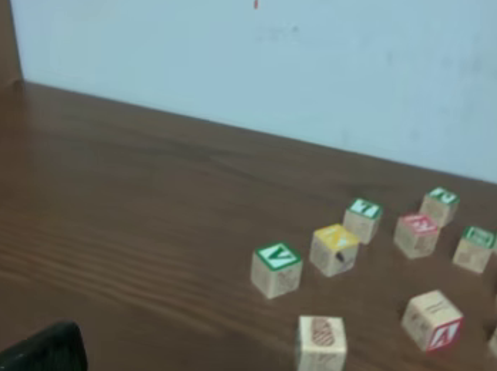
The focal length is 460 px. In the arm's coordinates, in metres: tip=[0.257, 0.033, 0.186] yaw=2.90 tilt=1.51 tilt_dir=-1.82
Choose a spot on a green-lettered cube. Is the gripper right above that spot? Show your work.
Green-lettered cube: at (276, 265)
Spot straight below the gripper: below the picture
Error right in the picture: about 0.006 m
Error up in the picture: about 0.224 m
Picture right, in the arm's axes = (cos(yaw), sin(yaw)) = (cos(2.90), sin(2.90)) = (-0.971, 0.239)
Picture up, in the arm's axes = (-sin(yaw), cos(yaw)) = (-0.239, -0.971)
Move = error right * picture right + error up * picture up = 0.006 * (-0.971, 0.239) + 0.224 * (-0.239, -0.971) = (-0.059, -0.216) m
Goal = tip + move = (0.257, 0.033) + (-0.059, -0.216) = (0.198, -0.183) m
Length of the move = sqrt((-0.059)^2 + (-0.216)^2) = 0.224 m
Lined up (within 0.02 m)? 0.224 >= 0.02, so no
